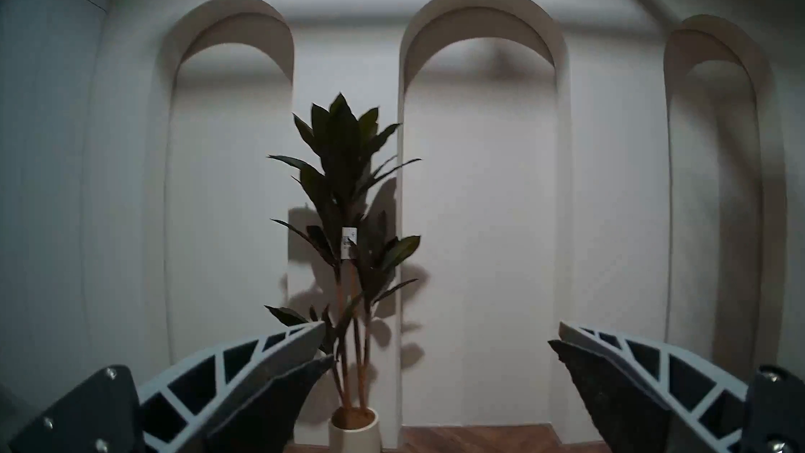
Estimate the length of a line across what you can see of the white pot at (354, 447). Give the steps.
Real span ≈ 21.4 cm
Opposite edges: (329, 444), (380, 439)
Span in pixels = √((380 - 329)² + (444 - 439)²) = 51 px
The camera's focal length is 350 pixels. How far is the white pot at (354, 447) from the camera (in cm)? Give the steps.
Distance from the camera = focal length × real span / span in pixels = 350 × 21.4 / 51 = 146.9 cm
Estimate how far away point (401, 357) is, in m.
1.758
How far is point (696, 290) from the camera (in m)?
1.796
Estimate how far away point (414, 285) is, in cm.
175.5
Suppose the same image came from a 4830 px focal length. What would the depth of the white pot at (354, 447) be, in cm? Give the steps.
Distance from the camera = focal length × real span / span in pixels = 4830 × 21.4 / 51 = 2026.7 cm
